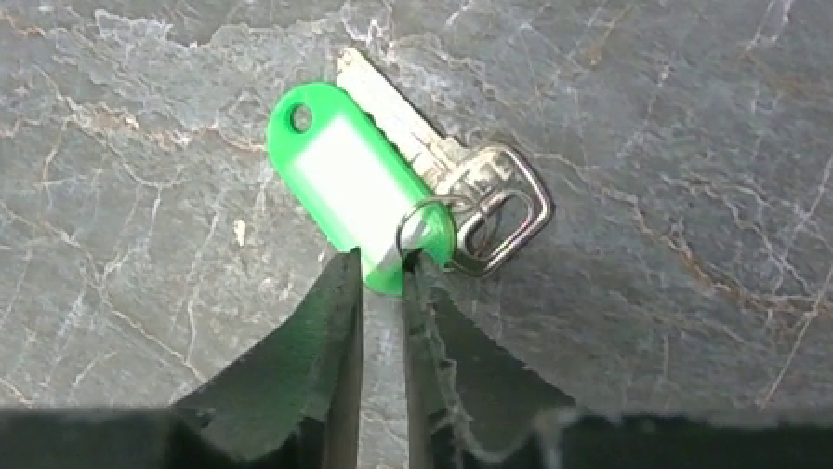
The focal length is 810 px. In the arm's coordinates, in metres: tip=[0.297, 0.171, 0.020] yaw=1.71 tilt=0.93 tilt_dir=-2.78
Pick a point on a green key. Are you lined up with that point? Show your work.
Green key: at (357, 188)
Spot straight below the gripper: (401, 261)
Error right in the picture ≈ -0.006 m
Error up in the picture ≈ 0.015 m
Picture right, in the arm's axes = (cos(yaw), sin(yaw)) = (cos(1.71), sin(1.71)) = (-0.139, 0.990)
Picture up, in the arm's axes = (-sin(yaw), cos(yaw)) = (-0.990, -0.139)
Move = error right * picture right + error up * picture up = -0.006 * (-0.139, 0.990) + 0.015 * (-0.990, -0.139) = (-0.014, -0.008) m
Goal = tip + move = (0.297, 0.171) + (-0.014, -0.008) = (0.283, 0.163) m
Distance to move = sqrt((-0.014)^2 + (-0.008)^2) = 0.016 m
Lined up (within 0.02 m)? 0.016 < 0.02, so yes
